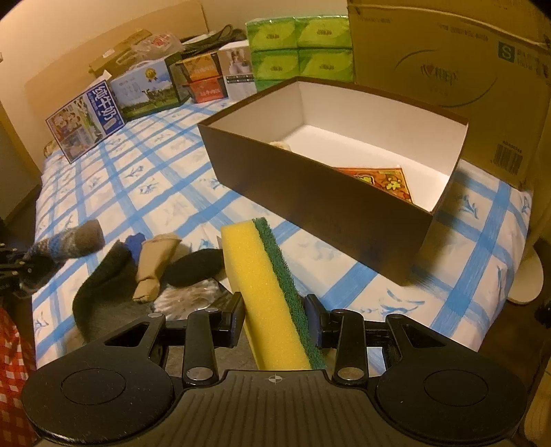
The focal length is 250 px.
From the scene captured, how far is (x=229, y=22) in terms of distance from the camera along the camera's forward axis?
3.981ft

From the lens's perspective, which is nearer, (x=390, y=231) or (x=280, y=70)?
(x=390, y=231)

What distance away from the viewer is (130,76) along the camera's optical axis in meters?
0.712

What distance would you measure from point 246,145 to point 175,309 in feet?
0.699

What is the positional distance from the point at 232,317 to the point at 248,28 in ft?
2.220

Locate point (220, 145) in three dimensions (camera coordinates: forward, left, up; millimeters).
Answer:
(347, 77, 131)

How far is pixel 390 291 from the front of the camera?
10.45 inches

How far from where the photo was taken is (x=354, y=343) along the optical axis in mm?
72

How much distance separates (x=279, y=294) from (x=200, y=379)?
0.262 feet

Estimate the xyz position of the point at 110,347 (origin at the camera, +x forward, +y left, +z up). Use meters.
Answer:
(0.060, 0.049, -0.032)

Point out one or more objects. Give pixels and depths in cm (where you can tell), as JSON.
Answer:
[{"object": "dark open box", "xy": [310, 192], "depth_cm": 27.8}, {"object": "dark grey cloth", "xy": [100, 275], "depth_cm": 30.3}, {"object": "crinkled clear wrapper", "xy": [187, 297]}, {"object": "tan fabric roll", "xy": [154, 264], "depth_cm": 30.0}, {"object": "yellow sponge", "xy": [265, 285], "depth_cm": 13.5}]

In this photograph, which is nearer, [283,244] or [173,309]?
[173,309]

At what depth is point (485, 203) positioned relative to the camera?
311 mm

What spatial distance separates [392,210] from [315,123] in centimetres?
37.4

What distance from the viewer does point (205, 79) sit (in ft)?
2.355

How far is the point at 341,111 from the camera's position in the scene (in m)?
0.441

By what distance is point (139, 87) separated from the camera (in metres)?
0.747

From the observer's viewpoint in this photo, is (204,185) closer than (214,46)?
Yes
